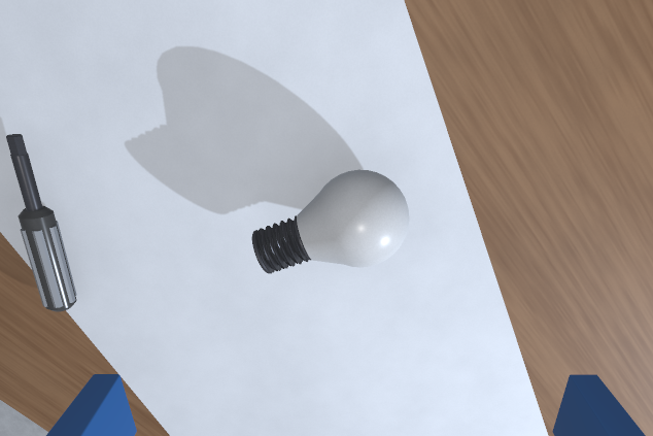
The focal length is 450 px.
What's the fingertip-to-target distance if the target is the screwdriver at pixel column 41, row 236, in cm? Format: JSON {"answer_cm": 22.1}
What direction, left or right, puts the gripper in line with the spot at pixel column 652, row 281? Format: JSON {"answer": "right"}
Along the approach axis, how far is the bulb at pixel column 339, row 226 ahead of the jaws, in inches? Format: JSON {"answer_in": 4.5}
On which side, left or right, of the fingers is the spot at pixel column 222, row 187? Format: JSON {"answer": "left"}
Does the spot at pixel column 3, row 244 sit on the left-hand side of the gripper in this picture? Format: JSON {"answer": true}
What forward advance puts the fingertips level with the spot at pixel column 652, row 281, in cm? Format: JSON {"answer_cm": 16.4}
